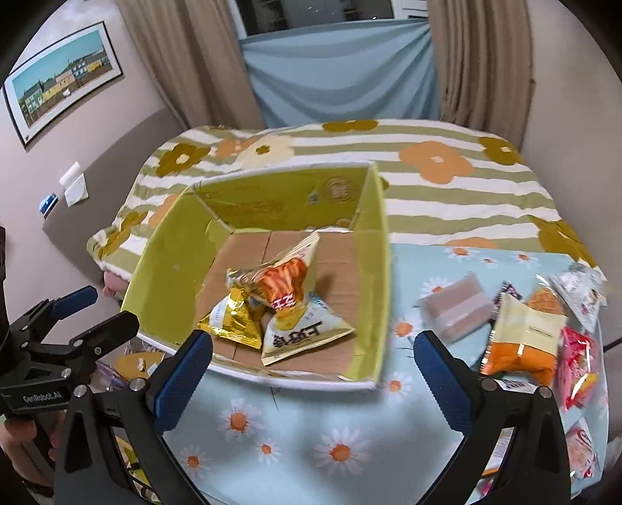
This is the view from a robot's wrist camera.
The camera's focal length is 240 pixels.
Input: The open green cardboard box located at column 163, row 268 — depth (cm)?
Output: 31.2 cm.
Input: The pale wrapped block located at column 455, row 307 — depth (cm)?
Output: 23.8 cm.
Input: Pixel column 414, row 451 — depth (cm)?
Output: 18.3 cm.
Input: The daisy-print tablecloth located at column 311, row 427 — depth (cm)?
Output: 22.7 cm.
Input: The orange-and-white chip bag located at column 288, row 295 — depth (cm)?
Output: 23.8 cm.
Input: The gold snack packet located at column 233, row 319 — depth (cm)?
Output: 27.9 cm.
